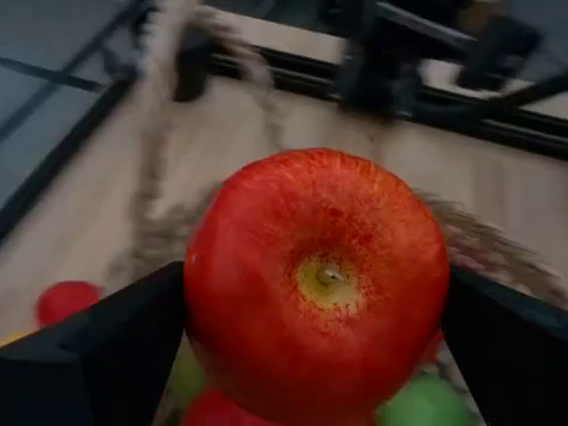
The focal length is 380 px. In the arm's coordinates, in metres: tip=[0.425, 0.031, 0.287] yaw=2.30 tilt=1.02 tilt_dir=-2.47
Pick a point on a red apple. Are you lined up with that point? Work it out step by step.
Red apple: at (317, 284)
Where the gripper would land, going straight down: (317, 282)
Error right in the image ≈ -0.002 m
Error up in the image ≈ -0.009 m
Image right, in the arm's axes = (cos(yaw), sin(yaw)) = (cos(2.30), sin(2.30)) = (-0.666, 0.746)
Image up, in the arm's axes = (-sin(yaw), cos(yaw)) = (-0.746, -0.666)
Move = error right × image right + error up × image up = -0.002 × (-0.666, 0.746) + (-0.009) × (-0.746, -0.666) = (0.008, 0.005) m
New position = tip + move = (0.425, 0.031) + (0.008, 0.005) = (0.433, 0.036) m
Distance to move = √(0.008² + 0.005²) = 0.009 m
Lined up (within 0.02 m)? 0.009 < 0.02, so yes
